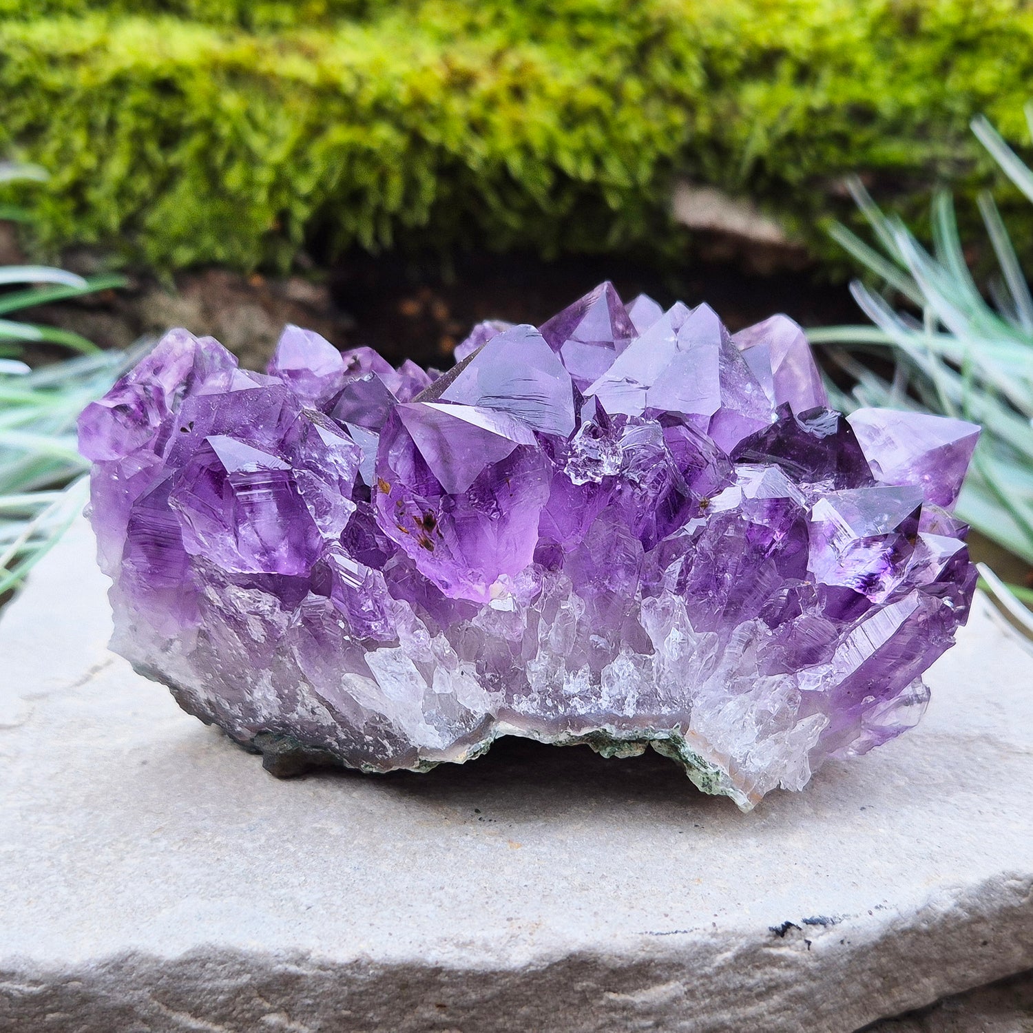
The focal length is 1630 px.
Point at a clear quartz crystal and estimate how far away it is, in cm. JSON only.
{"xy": [532, 543], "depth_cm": 20.8}
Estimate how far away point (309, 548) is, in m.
0.210
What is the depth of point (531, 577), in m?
0.211
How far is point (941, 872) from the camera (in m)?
0.208
